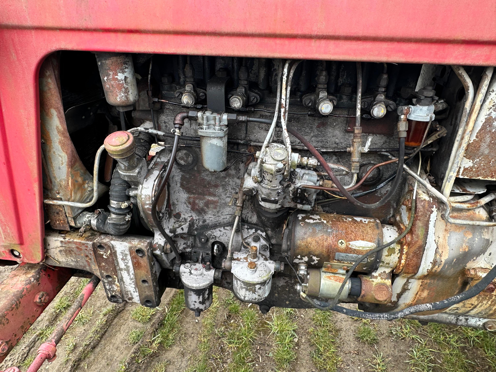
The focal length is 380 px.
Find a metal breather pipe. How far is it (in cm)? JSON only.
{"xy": [466, 132], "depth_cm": 69.0}
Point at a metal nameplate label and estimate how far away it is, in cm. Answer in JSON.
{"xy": [348, 257], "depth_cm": 78.4}
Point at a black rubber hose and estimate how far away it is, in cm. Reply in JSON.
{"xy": [334, 177], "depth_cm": 73.1}
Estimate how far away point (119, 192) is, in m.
0.819
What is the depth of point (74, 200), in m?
0.821
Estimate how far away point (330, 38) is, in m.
0.626
